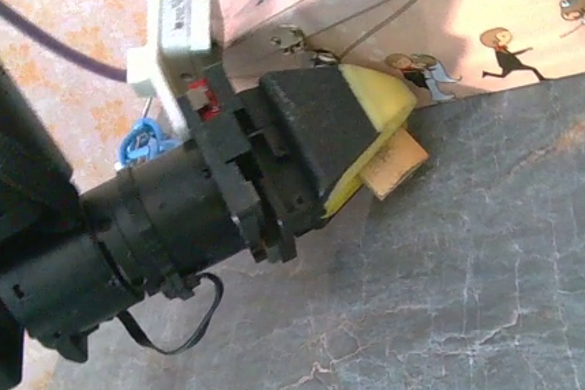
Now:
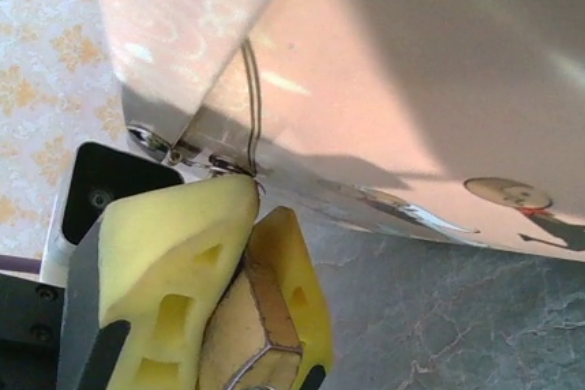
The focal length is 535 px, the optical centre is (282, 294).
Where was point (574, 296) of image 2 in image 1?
[451, 334]
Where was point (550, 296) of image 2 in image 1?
[434, 332]
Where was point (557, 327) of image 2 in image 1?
[435, 353]
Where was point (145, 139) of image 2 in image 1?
moved
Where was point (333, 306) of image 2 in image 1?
[237, 307]
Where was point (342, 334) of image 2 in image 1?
[245, 333]
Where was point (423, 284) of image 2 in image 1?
[333, 306]
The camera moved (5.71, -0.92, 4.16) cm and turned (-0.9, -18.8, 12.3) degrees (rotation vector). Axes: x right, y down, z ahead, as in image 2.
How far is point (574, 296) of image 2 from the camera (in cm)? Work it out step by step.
Same point in image 1: (451, 334)
Lens distortion: small
With the camera's turn undone = (451, 334) rotated by (0.9, 18.8, -12.3) degrees = (679, 267)
Shift in x = 679 - 574 = 105 px
Pixels from centre = 679 - 282 = 397 px
Depth = (focal length × move right - pixels from centre × move ahead) / shift = (535 × 5.71 - 397 × 4.16) / 105 = (3054.85 - 1651.52) / 105 = 1403.33 / 105 = 13.4 cm
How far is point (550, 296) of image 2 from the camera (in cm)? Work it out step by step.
Same point in image 1: (434, 332)
Lens distortion: small
With the camera's turn undone = (434, 332) rotated by (0.9, 18.8, -12.3) degrees = (655, 269)
Shift in x = 655 - 550 = 105 px
Pixels from centre = 655 - 282 = 373 px
Depth = (focal length × move right - pixels from centre × move ahead) / shift = (535 × 5.71 - 373 × 4.16) / 105 = (3054.85 - 1551.68) / 105 = 1503.17 / 105 = 14.3 cm
